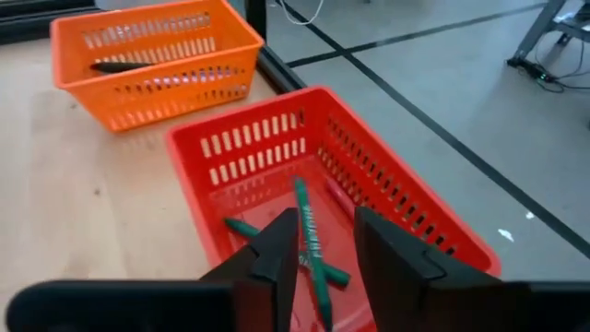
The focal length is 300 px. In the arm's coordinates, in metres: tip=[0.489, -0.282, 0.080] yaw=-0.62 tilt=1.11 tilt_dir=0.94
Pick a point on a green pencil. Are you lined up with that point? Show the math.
Green pencil: at (336, 276)
Spot straight below the gripper: (310, 299)
Gap right in the image ≈ 0.015 m
Gap up in the image ≈ 0.012 m
Image right, in the arm's axes = (cos(yaw), sin(yaw)) = (cos(-0.62), sin(-0.62)) = (0.814, -0.581)
Image up, in the arm's axes = (-sin(yaw), cos(yaw)) = (0.581, 0.814)
Move = gap right * image right + gap up * image up = 0.015 * (0.814, -0.581) + 0.012 * (0.581, 0.814) = (0.019, 0.001) m
Target = tip + move = (0.489, -0.282) + (0.019, 0.001) = (0.508, -0.281) m
Length of the move = sqrt(0.019^2 + 0.001^2) = 0.019 m
Lined up (within 0.02 m)? 0.019 < 0.02, so yes
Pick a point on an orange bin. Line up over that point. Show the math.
Orange bin: at (191, 37)
Spot straight below the gripper: (310, 299)
Gap right in the image ≈ -0.123 m
Gap up in the image ≈ 0.256 m
Image right, in the arm's axes = (cos(yaw), sin(yaw)) = (cos(-0.62), sin(-0.62)) = (0.814, -0.581)
Image up, in the arm's axes = (-sin(yaw), cos(yaw)) = (0.581, 0.814)
Move = gap right * image right + gap up * image up = -0.123 * (0.814, -0.581) + 0.256 * (0.581, 0.814) = (0.049, 0.280) m
Target = tip + move = (0.489, -0.282) + (0.049, 0.280) = (0.538, -0.002) m
Length of the move = sqrt(0.049^2 + 0.280^2) = 0.284 m
Lined up to begin with (within 0.02 m)? 0.284 >= 0.02, so no
